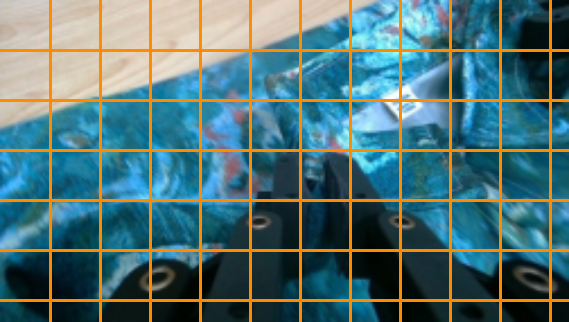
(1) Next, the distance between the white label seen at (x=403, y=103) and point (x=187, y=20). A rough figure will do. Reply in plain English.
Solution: Around 0.16 m.
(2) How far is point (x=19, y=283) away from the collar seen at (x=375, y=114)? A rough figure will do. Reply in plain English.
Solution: About 0.16 m apart.
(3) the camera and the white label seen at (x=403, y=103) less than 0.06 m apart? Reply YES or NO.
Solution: NO.
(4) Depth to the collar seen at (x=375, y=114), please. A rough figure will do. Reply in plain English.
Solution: Its depth is about 0.13 m.
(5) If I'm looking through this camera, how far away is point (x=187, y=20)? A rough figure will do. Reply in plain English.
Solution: Estimated at 0.21 m.
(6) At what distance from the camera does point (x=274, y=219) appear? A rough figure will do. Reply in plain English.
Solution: About 0.07 m.
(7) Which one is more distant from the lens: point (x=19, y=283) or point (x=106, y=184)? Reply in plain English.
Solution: point (x=106, y=184)
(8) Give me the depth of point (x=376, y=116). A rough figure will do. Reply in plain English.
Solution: I'd say 0.13 m.
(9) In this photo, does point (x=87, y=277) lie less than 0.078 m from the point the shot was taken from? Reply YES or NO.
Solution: NO.
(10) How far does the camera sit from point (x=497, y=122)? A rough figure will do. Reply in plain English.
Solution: It's about 0.13 m away.
